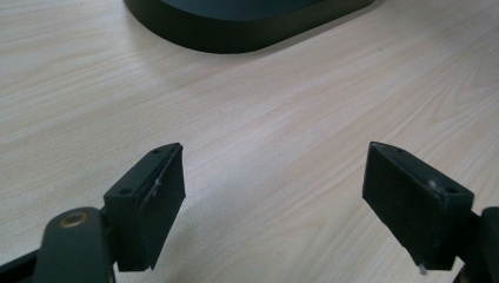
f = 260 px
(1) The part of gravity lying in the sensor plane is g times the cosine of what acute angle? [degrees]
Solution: about 59°
